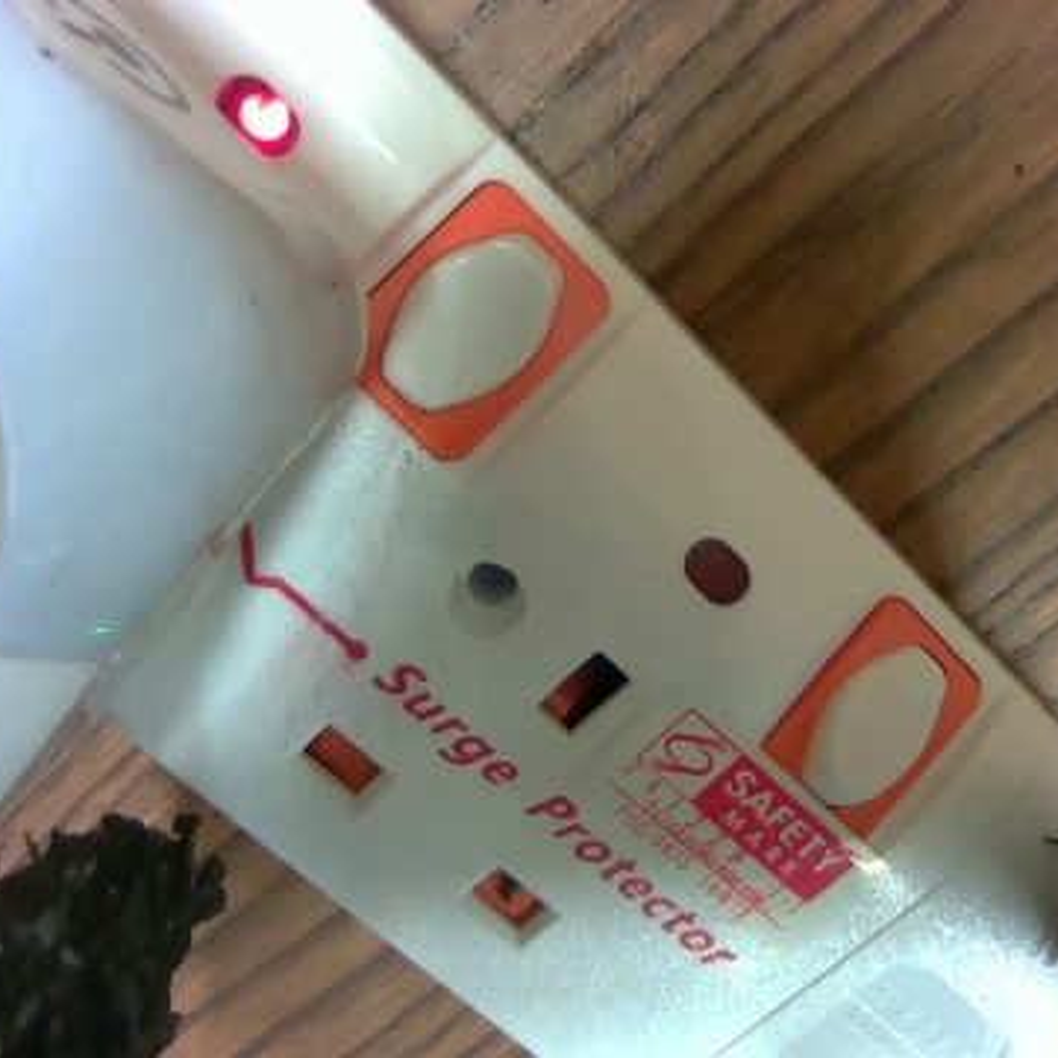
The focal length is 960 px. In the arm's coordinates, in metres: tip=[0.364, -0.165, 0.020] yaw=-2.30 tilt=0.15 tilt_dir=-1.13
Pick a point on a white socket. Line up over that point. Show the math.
White socket: at (606, 692)
Where the gripper would land: (651, 873)
Gap right in the picture ≈ -0.004 m
Gap up in the picture ≈ 0.019 m
Picture right, in the arm's axes = (cos(yaw), sin(yaw)) = (cos(-2.30), sin(-2.30)) = (-0.666, -0.746)
Picture up, in the arm's axes = (-sin(yaw), cos(yaw)) = (0.746, -0.666)
Move = gap right · picture right + gap up · picture up = -0.004 · (-0.666, -0.746) + 0.019 · (0.746, -0.666) = (0.017, -0.010) m
New position = tip + move = (0.364, -0.165) + (0.017, -0.010) = (0.381, -0.175) m
Distance to move = √(0.017² + (-0.010)²) = 0.01972 m
Lined up to begin with (within 0.02 m)? 0.01972 < 0.02, so yes
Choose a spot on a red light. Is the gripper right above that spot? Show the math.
Red light: at (257, 116)
Where the gripper would land: (651, 873)
Gap right in the picture ≈ -0.031 m
Gap up in the picture ≈ 0.070 m
Picture right, in the arm's axes = (cos(yaw), sin(yaw)) = (cos(-2.30), sin(-2.30)) = (-0.666, -0.746)
Picture up, in the arm's axes = (-sin(yaw), cos(yaw)) = (0.746, -0.666)
Move = gap right · picture right + gap up · picture up = -0.031 · (-0.666, -0.746) + 0.070 · (0.746, -0.666) = (0.073, -0.023) m
New position = tip + move = (0.364, -0.165) + (0.073, -0.023) = (0.437, -0.188) m
Distance to move = √(0.073² + (-0.023)²) = 0.077 m
Lined up (within 0.02 m)? 0.077 ≥ 0.02, so no
